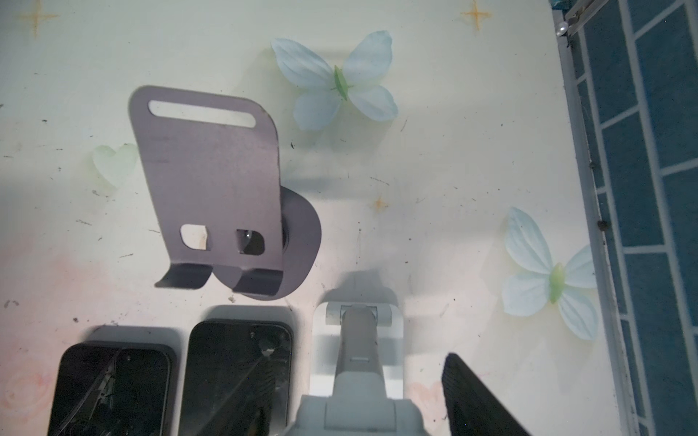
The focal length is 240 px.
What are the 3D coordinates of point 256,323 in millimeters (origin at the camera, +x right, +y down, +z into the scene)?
(-68, 65, 176)

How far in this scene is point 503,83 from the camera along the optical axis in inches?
9.11

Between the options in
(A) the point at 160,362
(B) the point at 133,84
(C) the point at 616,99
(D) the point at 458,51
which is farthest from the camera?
(C) the point at 616,99

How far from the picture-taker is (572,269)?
212mm

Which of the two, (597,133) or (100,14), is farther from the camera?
(597,133)

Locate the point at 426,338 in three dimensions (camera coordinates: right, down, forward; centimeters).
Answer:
(5.9, 8.2, 19.3)

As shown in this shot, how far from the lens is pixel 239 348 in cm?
17.5

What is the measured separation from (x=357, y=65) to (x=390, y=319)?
0.20 metres

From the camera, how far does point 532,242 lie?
8.34 inches

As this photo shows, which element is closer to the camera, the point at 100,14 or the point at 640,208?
the point at 100,14

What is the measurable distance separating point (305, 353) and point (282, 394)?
0.091 ft

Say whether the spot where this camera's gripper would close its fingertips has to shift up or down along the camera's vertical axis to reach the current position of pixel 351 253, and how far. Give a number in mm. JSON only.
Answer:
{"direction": "up", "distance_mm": 30}

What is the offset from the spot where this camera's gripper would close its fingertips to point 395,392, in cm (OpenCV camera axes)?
(3.0, 5.7, 7.5)

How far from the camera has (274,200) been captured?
113 mm

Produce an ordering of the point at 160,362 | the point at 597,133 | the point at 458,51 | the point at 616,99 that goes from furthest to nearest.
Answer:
the point at 597,133 > the point at 616,99 > the point at 458,51 > the point at 160,362

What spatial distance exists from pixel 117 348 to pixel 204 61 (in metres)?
0.22

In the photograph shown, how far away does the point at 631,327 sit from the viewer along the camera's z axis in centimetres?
24.8

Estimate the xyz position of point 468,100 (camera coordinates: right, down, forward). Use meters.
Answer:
(0.107, -0.107, 0.225)

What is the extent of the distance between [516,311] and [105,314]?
315mm

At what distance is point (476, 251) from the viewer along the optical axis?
20.6 centimetres

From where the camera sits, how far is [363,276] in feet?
0.64

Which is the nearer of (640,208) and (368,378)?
(368,378)

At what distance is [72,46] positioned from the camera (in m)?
0.20

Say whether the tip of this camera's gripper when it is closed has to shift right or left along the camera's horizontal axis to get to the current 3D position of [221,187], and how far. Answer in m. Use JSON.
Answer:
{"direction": "left", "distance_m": 0.059}

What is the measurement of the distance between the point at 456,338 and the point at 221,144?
0.20 meters

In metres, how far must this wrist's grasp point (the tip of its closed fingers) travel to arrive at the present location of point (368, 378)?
0.007

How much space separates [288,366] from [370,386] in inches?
4.19
